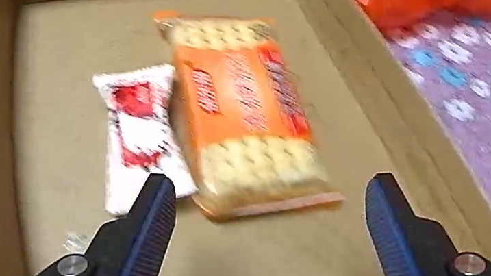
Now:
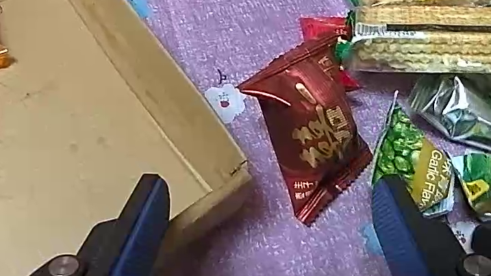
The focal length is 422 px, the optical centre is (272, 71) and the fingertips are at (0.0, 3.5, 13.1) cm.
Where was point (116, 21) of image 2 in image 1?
[457, 195]
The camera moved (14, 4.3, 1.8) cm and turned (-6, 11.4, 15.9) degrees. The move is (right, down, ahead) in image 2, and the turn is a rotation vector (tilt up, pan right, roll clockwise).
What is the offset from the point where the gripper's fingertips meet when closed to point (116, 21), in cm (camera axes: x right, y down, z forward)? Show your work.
Same point in image 1: (457, 195)
Lens distortion: too large to triangulate
Depth ≈ 19.4 cm
Right of the camera ≈ -7.5 cm
Down from the camera ≈ -2.4 cm
Offset = (right, down, depth) − fingertips = (-7.5, -2.4, 19.4) − (0.0, 3.5, 13.1) = (-7.5, -5.9, 6.3) cm
Would closing now pinch that exact spot? no
